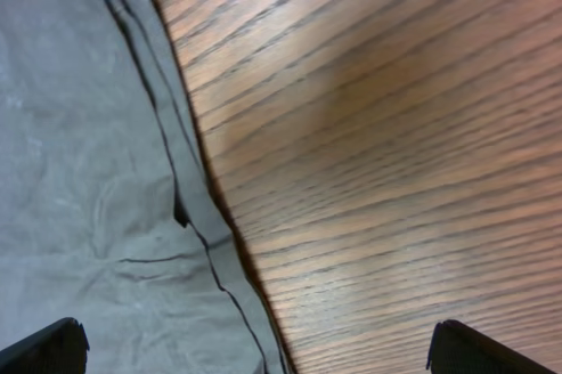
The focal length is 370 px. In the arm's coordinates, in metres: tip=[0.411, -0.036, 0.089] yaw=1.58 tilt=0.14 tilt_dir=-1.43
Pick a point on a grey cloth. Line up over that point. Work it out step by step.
Grey cloth: at (51, 175)
Where the gripper would land: (285, 191)
Error right in the image ≈ -0.127 m
Error up in the image ≈ -0.001 m
Image right, in the arm's axes = (cos(yaw), sin(yaw)) = (cos(1.58), sin(1.58)) = (-0.009, 1.000)
Image up, in the arm's axes = (-sin(yaw), cos(yaw)) = (-1.000, -0.009)
Move = error right × image right + error up × image up = -0.127 × (-0.009, 1.000) + (-0.001) × (-1.000, -0.009) = (0.002, -0.127) m
New position = tip + move = (0.411, -0.036) + (0.002, -0.127) = (0.413, -0.163) m
Length of the move = √(0.002² + (-0.127)²) = 0.127 m
Already lined up (within 0.02 m)? 0.127 ≥ 0.02, so no
